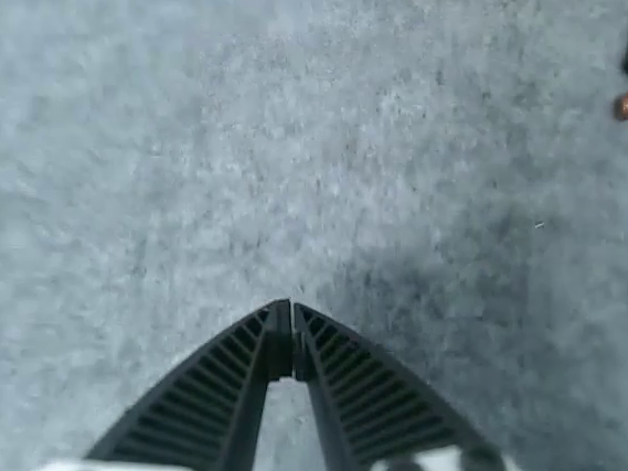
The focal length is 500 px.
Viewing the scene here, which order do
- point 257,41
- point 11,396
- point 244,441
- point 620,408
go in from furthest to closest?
point 257,41, point 11,396, point 620,408, point 244,441

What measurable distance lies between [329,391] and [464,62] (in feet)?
0.499

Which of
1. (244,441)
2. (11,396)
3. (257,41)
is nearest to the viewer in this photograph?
(244,441)

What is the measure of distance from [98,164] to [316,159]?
89 mm

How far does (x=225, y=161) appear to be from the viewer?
198mm

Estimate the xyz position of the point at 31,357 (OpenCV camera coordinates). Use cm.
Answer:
(-10.2, 4.4, 18.3)

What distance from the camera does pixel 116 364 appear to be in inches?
7.02

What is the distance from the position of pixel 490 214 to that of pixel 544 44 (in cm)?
7.6

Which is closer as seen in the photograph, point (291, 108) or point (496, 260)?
point (496, 260)

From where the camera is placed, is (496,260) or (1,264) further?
(1,264)

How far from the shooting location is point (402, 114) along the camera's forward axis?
194 millimetres

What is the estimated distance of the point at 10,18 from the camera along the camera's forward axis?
23.5cm

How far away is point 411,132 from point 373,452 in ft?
0.443

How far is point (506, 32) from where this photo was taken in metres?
0.200

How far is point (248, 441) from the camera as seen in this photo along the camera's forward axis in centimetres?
9.7

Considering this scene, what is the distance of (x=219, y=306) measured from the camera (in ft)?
0.591

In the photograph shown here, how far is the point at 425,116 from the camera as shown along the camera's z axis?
0.193 meters

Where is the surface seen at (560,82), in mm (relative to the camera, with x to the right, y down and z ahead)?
(95, -59, 190)

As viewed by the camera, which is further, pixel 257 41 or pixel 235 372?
pixel 257 41

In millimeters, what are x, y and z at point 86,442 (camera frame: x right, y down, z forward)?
(-77, 70, 171)

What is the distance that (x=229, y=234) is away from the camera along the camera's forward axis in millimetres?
188

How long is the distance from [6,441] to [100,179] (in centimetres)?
10.0

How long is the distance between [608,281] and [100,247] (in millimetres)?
183
